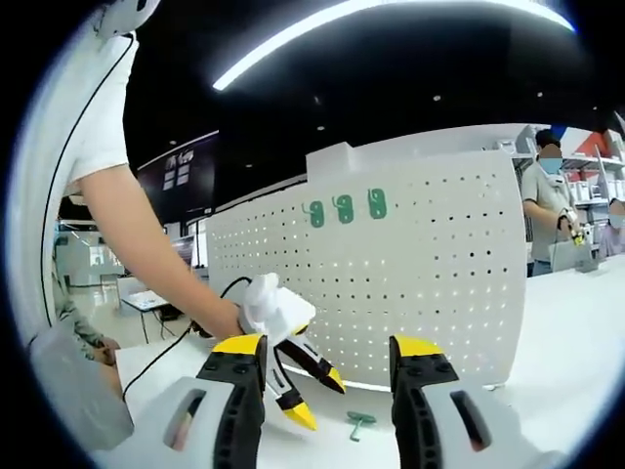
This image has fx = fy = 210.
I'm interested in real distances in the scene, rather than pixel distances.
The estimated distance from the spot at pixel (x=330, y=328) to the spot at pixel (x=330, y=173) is 285.0 centimetres.
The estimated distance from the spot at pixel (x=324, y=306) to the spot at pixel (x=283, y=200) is 20.7 centimetres.
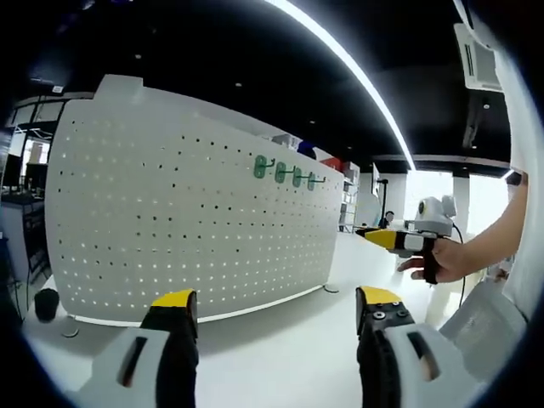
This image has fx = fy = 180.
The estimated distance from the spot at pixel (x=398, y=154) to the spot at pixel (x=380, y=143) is 86.7 centimetres.
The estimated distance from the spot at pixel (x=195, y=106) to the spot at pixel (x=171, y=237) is 289.1 centimetres.
